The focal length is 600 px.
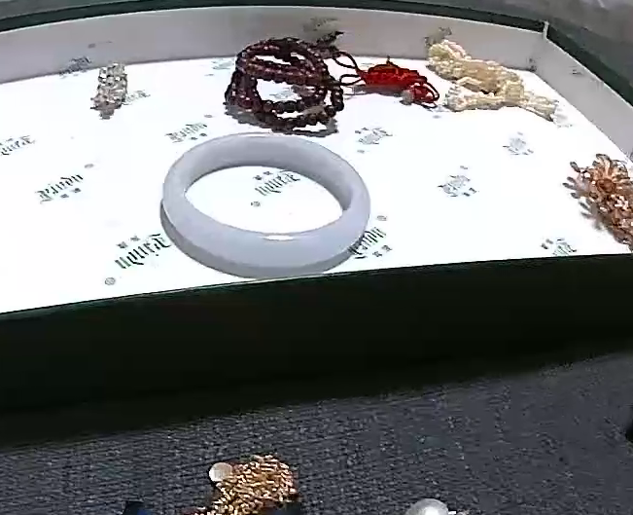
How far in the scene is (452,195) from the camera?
9.00 inches

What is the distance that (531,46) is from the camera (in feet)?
1.135

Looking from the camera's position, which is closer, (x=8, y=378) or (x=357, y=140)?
(x=8, y=378)

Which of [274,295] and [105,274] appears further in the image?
[105,274]

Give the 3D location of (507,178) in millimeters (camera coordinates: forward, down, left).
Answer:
(246, -36, -81)

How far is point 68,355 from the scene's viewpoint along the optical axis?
0.401ft

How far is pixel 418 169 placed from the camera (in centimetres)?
23.8

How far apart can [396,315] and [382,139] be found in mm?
125

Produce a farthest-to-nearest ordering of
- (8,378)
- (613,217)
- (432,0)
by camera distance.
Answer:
(432,0) > (613,217) > (8,378)

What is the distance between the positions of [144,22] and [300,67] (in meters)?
0.080

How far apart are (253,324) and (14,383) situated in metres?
0.057

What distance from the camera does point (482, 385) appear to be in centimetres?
16.2

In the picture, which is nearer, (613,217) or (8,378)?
(8,378)

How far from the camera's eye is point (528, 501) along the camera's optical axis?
0.135 meters

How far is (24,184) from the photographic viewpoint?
200 mm

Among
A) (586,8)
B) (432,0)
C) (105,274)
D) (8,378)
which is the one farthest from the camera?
(586,8)

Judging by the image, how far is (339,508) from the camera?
5.00 inches

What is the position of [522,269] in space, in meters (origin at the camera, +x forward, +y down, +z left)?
(0.147, 0.001, -0.052)

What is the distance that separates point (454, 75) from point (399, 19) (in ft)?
0.140

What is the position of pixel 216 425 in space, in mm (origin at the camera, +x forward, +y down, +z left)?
(139, 40, 24)

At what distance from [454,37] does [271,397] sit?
0.265 m

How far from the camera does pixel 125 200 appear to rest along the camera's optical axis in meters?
0.198

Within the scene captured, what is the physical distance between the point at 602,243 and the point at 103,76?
0.737ft
